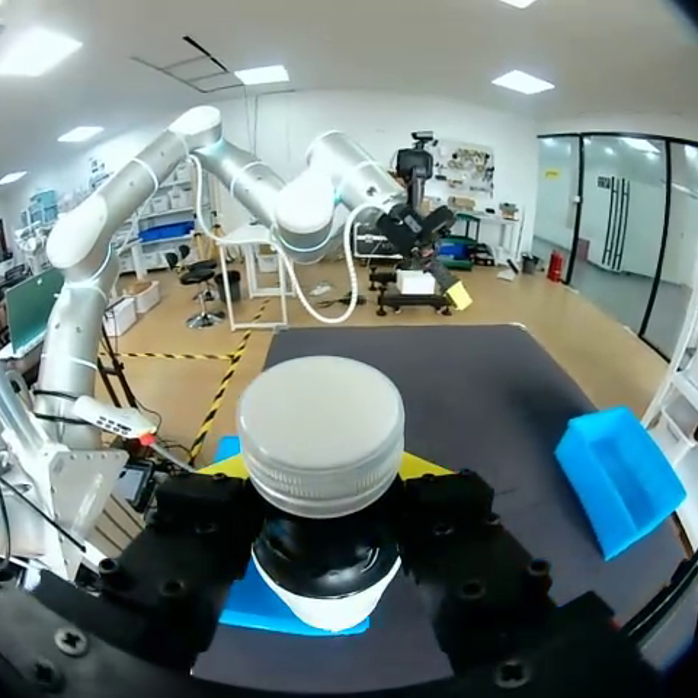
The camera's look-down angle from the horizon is 31 deg.
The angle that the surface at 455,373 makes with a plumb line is 90 deg.
